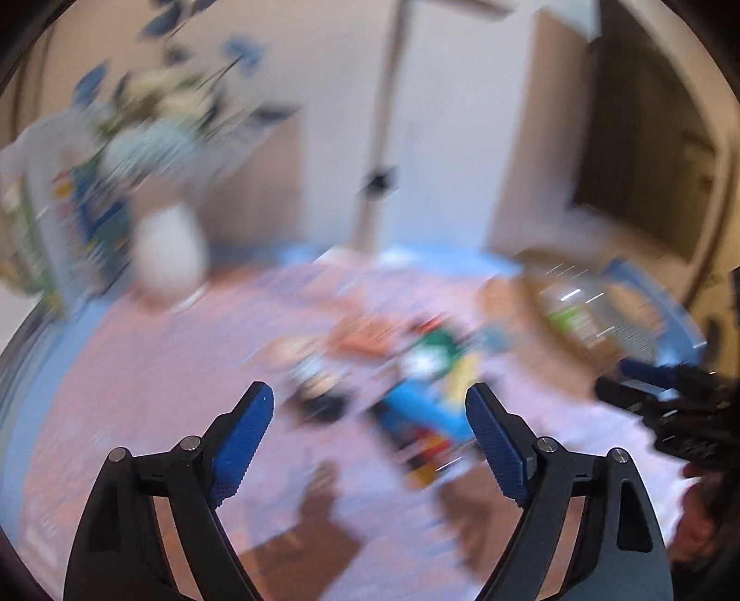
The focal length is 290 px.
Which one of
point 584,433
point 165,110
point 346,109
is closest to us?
point 165,110

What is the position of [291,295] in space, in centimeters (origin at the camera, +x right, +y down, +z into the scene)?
(-8.8, -1.5, 32.2)

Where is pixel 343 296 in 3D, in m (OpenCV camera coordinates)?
(-0.026, -0.014, 0.321)

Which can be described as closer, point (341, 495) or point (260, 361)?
point (341, 495)

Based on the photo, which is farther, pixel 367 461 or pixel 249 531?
pixel 367 461

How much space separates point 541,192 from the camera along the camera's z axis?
0.450m

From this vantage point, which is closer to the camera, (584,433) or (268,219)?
(584,433)

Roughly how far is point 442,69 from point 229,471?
0.499 metres

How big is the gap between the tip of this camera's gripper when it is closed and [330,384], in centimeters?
8.9

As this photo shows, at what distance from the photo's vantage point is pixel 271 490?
159mm

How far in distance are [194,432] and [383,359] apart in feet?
0.600

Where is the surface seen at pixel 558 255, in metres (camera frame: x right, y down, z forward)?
(0.315, -0.087, 0.384)

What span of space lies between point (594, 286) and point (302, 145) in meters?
0.539

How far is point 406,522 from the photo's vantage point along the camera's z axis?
0.150 metres

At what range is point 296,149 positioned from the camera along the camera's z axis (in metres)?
0.365

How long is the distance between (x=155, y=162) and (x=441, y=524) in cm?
37.2

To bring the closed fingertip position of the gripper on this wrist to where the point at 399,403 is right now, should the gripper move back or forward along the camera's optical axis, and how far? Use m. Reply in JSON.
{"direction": "forward", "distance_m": 0.081}

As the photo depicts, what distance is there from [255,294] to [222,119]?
225 mm

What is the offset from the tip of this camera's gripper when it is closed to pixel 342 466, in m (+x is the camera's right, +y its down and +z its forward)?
(-0.017, 0.079, 0.051)

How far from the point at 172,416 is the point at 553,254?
1.749 feet

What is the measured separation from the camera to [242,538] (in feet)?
0.413

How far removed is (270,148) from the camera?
356 millimetres

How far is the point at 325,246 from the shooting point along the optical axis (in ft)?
1.549

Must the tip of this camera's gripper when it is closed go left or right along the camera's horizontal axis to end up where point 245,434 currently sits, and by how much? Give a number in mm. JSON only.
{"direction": "left", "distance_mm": 41}

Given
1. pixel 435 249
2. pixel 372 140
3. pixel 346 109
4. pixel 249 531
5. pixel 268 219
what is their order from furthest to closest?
pixel 435 249, pixel 268 219, pixel 372 140, pixel 346 109, pixel 249 531

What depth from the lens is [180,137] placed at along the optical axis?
0.186 m

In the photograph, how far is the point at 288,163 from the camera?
0.377m
